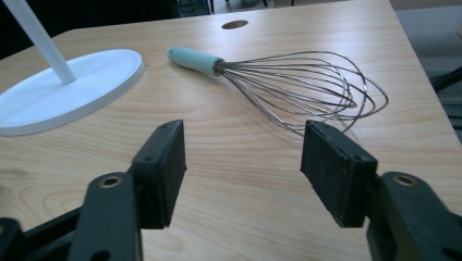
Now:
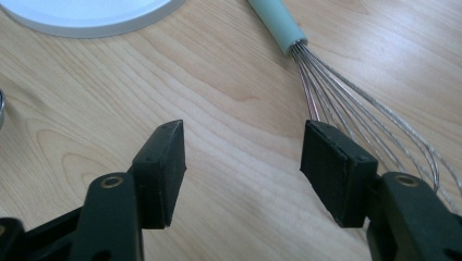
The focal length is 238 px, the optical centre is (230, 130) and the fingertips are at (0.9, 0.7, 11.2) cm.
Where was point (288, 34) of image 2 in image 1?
[206, 61]
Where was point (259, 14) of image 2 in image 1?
[187, 66]
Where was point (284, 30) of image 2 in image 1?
[203, 61]
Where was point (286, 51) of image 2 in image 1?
[212, 73]
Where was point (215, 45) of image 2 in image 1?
[162, 93]
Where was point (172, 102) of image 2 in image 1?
[137, 132]
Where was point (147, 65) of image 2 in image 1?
[113, 121]
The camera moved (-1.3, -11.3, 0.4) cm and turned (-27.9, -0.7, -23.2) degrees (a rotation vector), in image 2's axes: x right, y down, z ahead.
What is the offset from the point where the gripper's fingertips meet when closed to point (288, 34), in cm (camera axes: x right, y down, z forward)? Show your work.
Same point in image 1: (206, 61)
Lens distortion: small
Without the rotation = (206, 61) rotated by (27.9, 0.7, 23.2) degrees = (269, -102)
Shift in y = -102 - 34 = -136 px
Pixels from centre = -102 - 130 = -232 px
Depth = (focal length × move down - pixels from centre × move ahead) / shift = (238 × (-11.3) - (-232) × 0.4) / (-136) = (-2689.4 - (-92.8)) / (-136) = -2596.6 / (-136) = 19.1 cm
Right of the camera = (x - centre x) × depth / focal length = (288 - 230) × 19.1 / 238 = 4.7 cm
Down from the camera = (y - centre y) × depth / focal length = (34 - 130) × 19.1 / 238 = -7.7 cm
From the fingertips = (right, down, depth) - fingertips = (4.7, -7.7, 19.1) - (0.9, 0.7, 11.2) = (3.8, -8.4, 7.9) cm
Between the fingers? no
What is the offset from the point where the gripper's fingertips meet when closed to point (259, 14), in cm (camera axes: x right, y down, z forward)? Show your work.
Same point in image 1: (187, 66)
Lens distortion: small
Without the rotation = (187, 66) rotated by (27.9, 0.7, 23.2) degrees = (243, -105)
Shift in y = -105 - 14 = -119 px
Pixels from centre = -105 - 130 = -235 px
Depth = (focal length × move down - pixels from centre × move ahead) / shift = (238 × (-11.3) - (-235) × 0.4) / (-119) = (-2689.4 - (-94)) / (-119) = -2595.4 / (-119) = 21.8 cm
Right of the camera = (x - centre x) × depth / focal length = (259 - 230) × 21.8 / 238 = 2.7 cm
Down from the camera = (y - centre y) × depth / focal length = (14 - 130) × 21.8 / 238 = -10.6 cm
From the fingertips = (right, down, depth) - fingertips = (2.7, -10.6, 21.8) - (0.9, 0.7, 11.2) = (1.8, -11.3, 10.6) cm
Between the fingers? no
